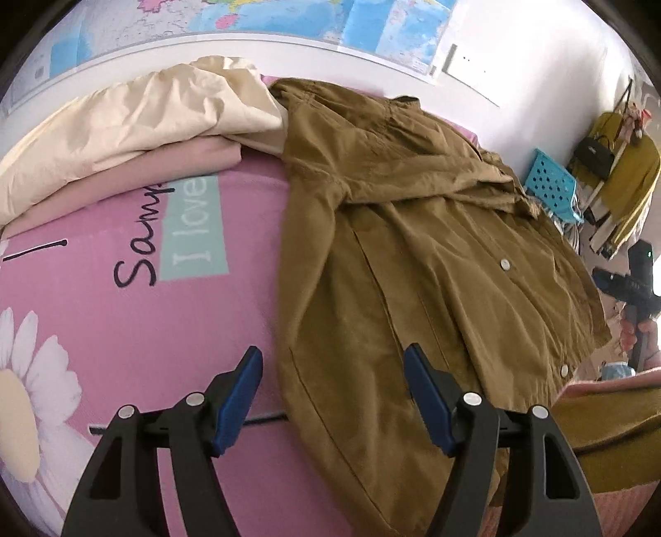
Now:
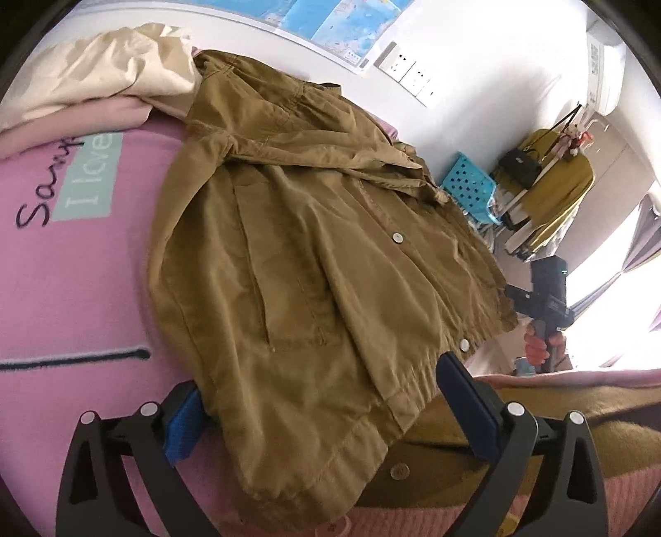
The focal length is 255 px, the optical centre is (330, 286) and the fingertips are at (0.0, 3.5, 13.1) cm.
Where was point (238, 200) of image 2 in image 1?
[364, 249]
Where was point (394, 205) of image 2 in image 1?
[496, 226]
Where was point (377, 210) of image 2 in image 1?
[483, 235]
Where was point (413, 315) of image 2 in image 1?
[526, 352]
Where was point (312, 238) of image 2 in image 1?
[442, 288]
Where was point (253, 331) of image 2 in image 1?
[399, 392]
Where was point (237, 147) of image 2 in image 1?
[350, 193]
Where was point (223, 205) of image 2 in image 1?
[350, 258]
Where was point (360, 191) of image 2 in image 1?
[464, 216]
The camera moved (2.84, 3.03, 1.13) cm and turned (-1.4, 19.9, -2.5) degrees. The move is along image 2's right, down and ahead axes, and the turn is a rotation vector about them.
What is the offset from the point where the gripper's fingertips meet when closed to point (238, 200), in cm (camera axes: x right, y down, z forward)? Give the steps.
Same point in image 1: (364, 249)
Lens distortion: too large to triangulate
Depth: about 16.4 cm
Right of the camera: about -6.5 cm
Down from the camera: about -6.1 cm
From the fingertips = (right, down, depth) - fingertips = (-6.5, -6.1, 16.4) - (0.0, 3.5, 13.1) = (-6.5, -9.6, 3.3) cm
Would the fingertips close on that exact spot? no
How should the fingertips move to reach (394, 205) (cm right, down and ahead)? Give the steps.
Same point in image 1: (496, 226)
Lens distortion: too large to triangulate
Depth: about 31.9 cm
Right of the camera: about 8.6 cm
Down from the camera: about -10.6 cm
From the fingertips = (right, down, depth) - fingertips = (8.6, -10.6, 31.9) - (0.0, 3.5, 13.1) = (8.6, -14.1, 18.8) cm
Would the fingertips close on that exact spot? no
